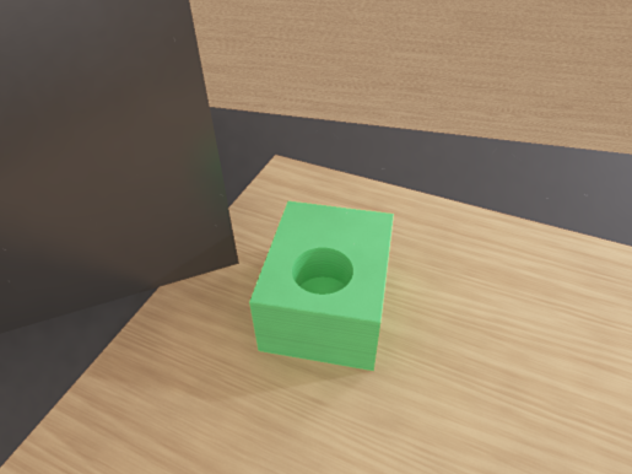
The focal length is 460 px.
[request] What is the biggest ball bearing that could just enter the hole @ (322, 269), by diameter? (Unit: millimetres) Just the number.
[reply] 36
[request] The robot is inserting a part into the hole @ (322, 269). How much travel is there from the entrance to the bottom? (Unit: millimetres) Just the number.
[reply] 28
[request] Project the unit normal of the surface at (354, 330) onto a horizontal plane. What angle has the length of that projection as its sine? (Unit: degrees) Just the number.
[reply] 90
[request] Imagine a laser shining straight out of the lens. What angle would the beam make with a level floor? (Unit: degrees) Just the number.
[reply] 45
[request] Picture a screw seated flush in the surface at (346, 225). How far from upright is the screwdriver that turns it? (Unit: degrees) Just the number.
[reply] 0
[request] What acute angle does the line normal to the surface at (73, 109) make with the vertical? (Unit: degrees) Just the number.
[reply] 90
